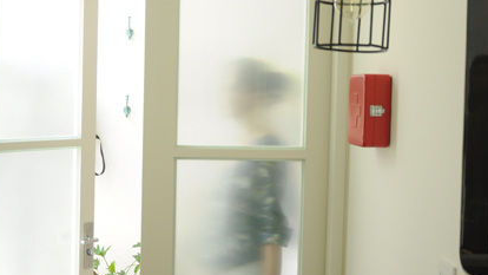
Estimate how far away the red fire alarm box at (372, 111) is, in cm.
201.4
